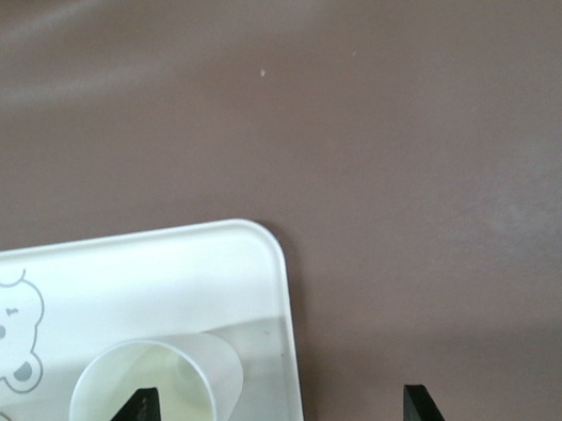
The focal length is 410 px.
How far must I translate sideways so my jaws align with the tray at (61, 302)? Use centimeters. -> About 17 centimeters left, I think.
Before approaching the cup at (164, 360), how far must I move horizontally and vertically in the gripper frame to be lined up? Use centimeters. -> The gripper should go 9 centimeters left and 4 centimeters down.
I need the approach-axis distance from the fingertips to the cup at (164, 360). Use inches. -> Around 5 inches to go.
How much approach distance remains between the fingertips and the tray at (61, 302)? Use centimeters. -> Around 14 centimeters to go.
